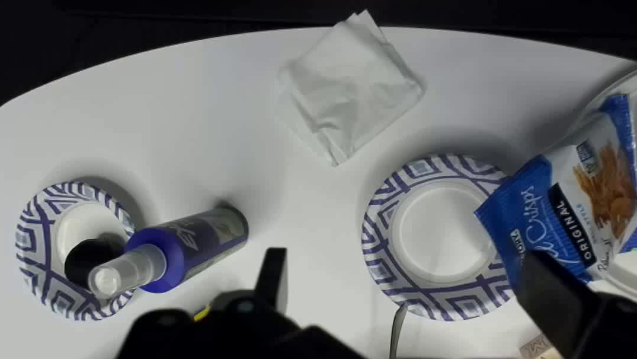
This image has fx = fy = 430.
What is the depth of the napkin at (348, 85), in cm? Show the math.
Real span ≈ 12.2 cm
Endpoints: (294, 130), (395, 48)
Span in the image = √((395 - 294)² + (130 - 48)²) = 130 px
Distance from the camera = focal length × real span / span in the image = 430 × 12.2 / 130 = 40.4 cm
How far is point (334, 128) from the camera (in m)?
0.42
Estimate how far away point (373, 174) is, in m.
0.42
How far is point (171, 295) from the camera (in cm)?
48.9
